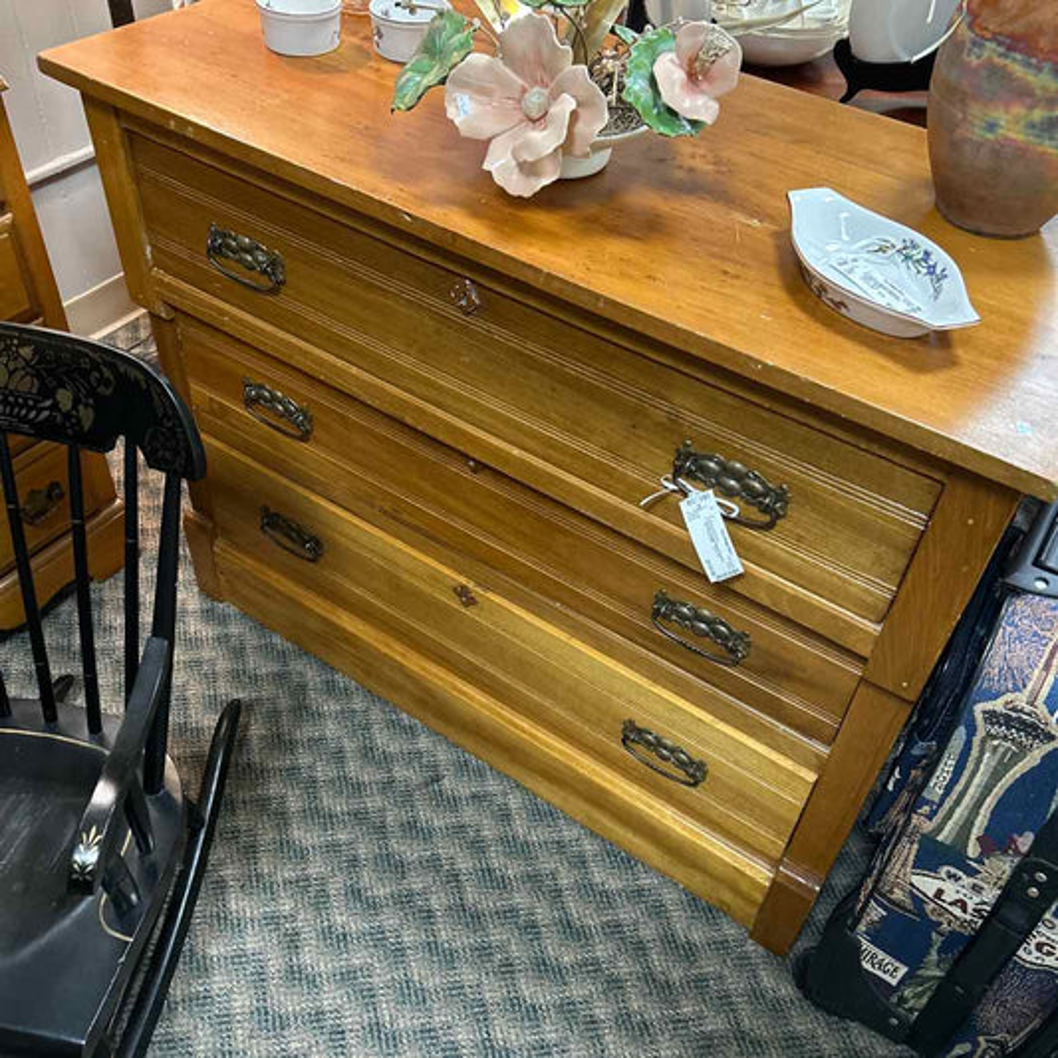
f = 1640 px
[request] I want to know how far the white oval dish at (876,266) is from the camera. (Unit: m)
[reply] About 1.446 metres.
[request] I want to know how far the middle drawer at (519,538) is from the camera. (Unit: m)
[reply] About 1.741 metres.
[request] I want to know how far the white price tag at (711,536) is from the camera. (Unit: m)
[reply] About 1.528 metres.
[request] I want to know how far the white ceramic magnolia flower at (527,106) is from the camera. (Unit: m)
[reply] About 1.448 metres.
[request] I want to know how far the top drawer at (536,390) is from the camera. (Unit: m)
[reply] About 1.581 metres.
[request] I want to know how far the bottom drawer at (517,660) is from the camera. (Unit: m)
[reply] About 1.870 metres.
